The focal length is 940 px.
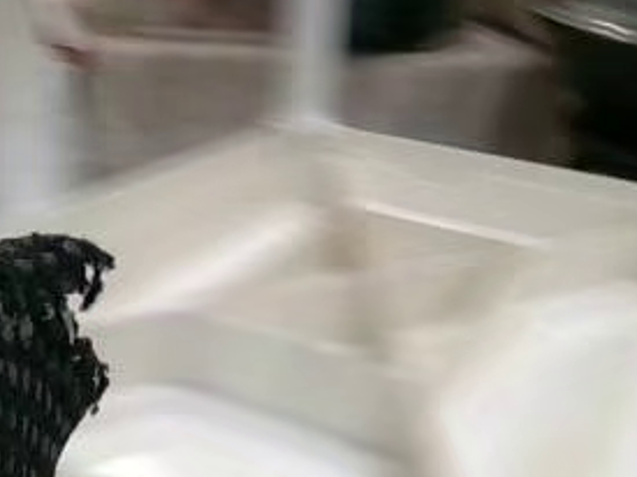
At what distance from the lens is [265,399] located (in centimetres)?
35.8

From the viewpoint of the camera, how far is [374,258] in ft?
1.57

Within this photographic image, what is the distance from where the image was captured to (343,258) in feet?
1.56

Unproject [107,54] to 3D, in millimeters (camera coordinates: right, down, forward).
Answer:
(-219, -192, 975)

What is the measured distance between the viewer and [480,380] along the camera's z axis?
0.36 meters

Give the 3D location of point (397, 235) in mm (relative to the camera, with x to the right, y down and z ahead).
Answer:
(43, -2, 514)

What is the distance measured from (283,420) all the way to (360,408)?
29 mm

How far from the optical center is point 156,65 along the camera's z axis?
1.00 metres

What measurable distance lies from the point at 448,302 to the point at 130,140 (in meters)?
0.66

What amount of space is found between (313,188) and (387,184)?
53 millimetres

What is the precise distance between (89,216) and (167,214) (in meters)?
0.04

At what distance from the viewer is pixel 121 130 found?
101.0cm

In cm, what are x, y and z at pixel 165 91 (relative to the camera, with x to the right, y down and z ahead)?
(-16.5, -15.9, 101.3)

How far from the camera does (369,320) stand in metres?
0.41

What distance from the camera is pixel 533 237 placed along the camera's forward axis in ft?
1.73

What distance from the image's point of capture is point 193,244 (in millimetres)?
469
